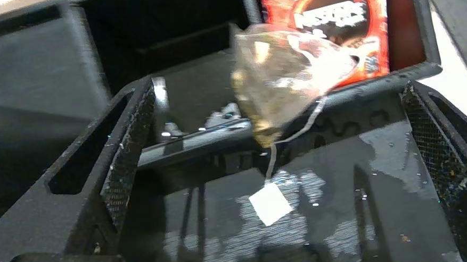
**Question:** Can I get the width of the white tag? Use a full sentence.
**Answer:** Edge to edge, the white tag spans 0.020 metres.

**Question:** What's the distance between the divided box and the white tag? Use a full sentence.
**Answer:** In the real scene, the divided box and the white tag are separated by 0.137 metres, point to point.

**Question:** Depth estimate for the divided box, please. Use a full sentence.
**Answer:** The scene depth at the divided box is 0.166 metres.

